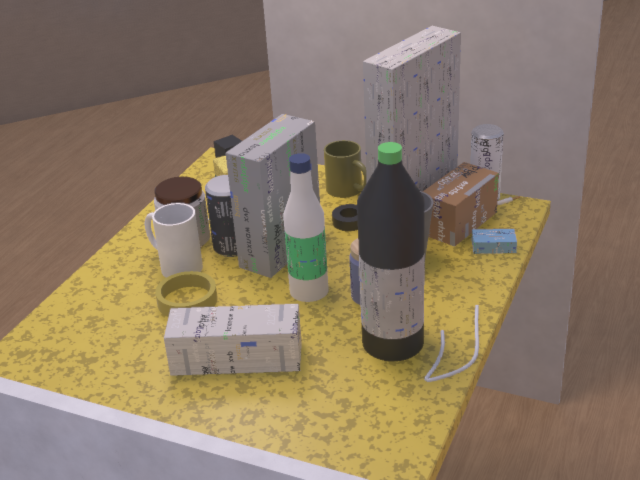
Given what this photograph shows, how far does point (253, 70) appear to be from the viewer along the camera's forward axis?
4097 mm

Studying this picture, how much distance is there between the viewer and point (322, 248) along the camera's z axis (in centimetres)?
143.7

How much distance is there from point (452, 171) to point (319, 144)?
0.61 metres

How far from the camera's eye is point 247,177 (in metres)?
1.45

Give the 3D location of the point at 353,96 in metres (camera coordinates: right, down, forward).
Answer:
(0.072, -0.310, 2.089)

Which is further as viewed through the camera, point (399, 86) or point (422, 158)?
point (422, 158)

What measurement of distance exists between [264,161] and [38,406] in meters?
0.56

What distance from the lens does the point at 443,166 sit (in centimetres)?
166.2

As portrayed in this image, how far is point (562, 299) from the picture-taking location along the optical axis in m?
2.15

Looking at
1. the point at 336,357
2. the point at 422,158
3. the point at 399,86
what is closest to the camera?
the point at 336,357

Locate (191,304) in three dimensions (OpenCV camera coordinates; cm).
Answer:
(-19.2, 9.6, 144.3)

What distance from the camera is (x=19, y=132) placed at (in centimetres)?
373.5

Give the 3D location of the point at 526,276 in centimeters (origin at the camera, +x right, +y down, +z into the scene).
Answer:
(46.0, 8.1, 215.3)

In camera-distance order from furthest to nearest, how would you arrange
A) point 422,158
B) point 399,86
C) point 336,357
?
point 422,158 > point 399,86 > point 336,357

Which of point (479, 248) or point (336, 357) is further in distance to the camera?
point (479, 248)

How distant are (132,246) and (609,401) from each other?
49.94 inches

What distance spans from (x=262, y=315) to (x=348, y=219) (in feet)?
1.15

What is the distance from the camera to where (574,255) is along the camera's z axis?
2.08 meters

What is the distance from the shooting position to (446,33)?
156.5 centimetres

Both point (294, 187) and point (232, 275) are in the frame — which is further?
point (232, 275)

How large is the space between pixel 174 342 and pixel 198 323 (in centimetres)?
4.3

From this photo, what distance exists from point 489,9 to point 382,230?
0.81 m

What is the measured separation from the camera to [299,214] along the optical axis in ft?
4.58
